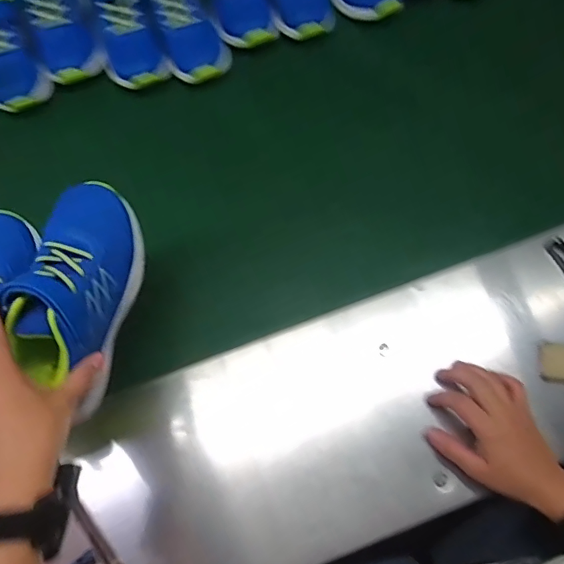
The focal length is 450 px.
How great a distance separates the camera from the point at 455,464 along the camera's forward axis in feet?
1.446

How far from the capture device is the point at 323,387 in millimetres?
499

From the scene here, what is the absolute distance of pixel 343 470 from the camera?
1.535 ft

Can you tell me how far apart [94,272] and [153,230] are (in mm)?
194

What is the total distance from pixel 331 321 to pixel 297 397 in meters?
0.096

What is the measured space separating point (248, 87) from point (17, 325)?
1.453 ft

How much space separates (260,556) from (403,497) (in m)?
0.154

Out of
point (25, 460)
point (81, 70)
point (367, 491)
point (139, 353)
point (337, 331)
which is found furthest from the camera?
point (81, 70)

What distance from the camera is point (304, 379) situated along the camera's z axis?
1.657 feet

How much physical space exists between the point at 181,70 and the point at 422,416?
598mm

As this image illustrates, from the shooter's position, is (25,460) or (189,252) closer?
(25,460)

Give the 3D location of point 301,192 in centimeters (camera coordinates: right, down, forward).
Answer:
(2.6, -11.6, 59.8)

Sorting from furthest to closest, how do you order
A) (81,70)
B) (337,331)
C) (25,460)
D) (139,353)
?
(81,70) > (139,353) > (337,331) > (25,460)

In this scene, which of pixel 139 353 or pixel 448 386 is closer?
pixel 448 386

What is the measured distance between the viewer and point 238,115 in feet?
2.099

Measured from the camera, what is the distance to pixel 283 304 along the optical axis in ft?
2.046

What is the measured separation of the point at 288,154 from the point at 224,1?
0.975 ft

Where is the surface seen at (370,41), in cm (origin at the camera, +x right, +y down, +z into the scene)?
(13.5, -36.2, 70.0)

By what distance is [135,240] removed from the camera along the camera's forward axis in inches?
18.46

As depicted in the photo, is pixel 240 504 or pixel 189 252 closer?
pixel 240 504

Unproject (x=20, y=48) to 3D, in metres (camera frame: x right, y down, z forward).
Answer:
(-0.379, -0.338, 0.710)

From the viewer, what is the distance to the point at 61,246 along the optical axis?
1.378 ft

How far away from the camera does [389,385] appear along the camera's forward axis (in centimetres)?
48.8
